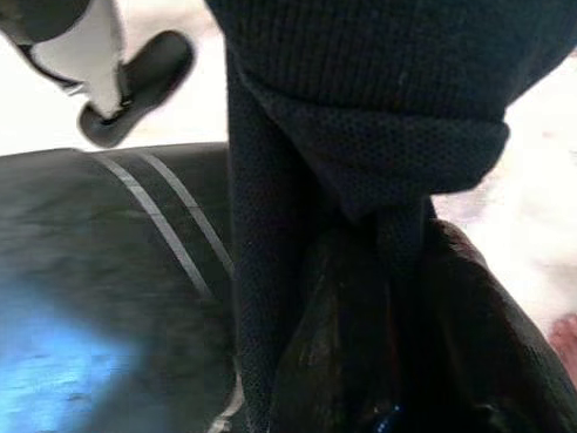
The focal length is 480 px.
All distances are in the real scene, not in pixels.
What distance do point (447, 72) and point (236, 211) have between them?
4.1 centimetres

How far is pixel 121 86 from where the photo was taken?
2.003 feet

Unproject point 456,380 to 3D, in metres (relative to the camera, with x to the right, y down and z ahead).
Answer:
(0.021, 0.020, 0.057)

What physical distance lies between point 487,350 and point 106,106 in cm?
62.4

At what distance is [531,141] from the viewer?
61.9 centimetres

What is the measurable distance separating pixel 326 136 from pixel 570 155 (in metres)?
0.672

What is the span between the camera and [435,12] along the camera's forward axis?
5.5 cm

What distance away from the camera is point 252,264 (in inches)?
3.28

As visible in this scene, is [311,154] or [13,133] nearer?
[311,154]

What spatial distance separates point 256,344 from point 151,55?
2.050 feet

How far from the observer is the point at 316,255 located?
77 millimetres

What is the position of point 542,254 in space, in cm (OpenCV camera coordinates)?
(34.7, 5.2, 63.2)

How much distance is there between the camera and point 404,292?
0.231ft

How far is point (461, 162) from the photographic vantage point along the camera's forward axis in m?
0.064

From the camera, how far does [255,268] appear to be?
8.3 centimetres

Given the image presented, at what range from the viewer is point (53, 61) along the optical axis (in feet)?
1.324

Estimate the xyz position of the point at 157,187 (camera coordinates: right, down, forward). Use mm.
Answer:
(-36, -8, 135)

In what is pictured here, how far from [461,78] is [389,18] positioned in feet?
0.039

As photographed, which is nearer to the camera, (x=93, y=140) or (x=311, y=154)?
(x=311, y=154)

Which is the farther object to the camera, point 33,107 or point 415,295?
point 33,107

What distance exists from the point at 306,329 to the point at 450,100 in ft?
0.114
